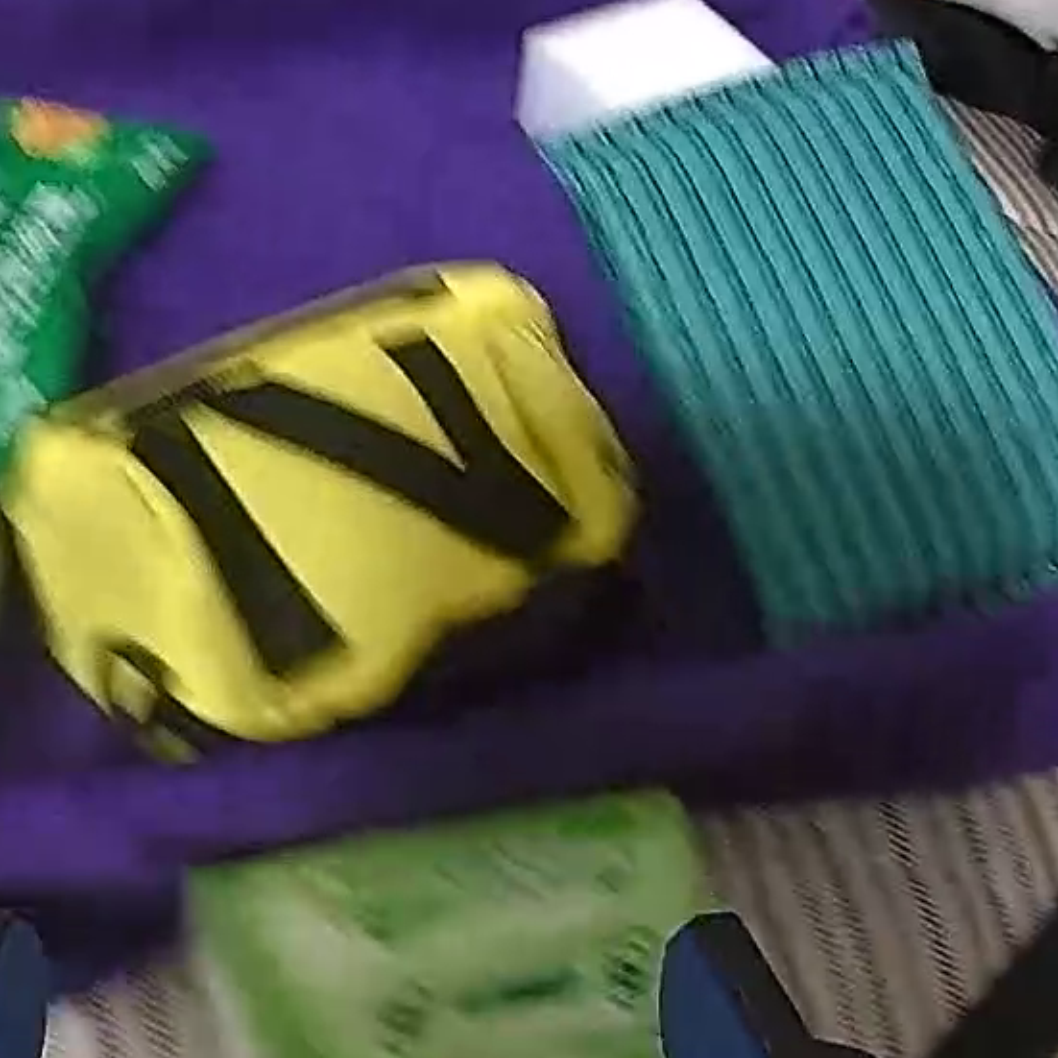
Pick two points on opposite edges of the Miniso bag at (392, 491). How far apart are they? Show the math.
Actual size ≈ 9.8 cm
Opposite edges: (44, 621), (604, 412)
Apparent size = √((604 − 44)² + (621 − 412)²) = 598 px
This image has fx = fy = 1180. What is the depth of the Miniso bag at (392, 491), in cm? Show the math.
Distance = focal length × actual size / apparent size = 1180 × 9.8 / 598 = 19.3 cm
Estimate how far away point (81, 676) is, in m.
0.18
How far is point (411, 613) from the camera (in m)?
0.18
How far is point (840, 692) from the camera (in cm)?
17.1
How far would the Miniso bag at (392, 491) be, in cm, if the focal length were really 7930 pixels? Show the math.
Distance = focal length × actual size / apparent size = 7930 × 9.8 / 598 = 130.0 cm
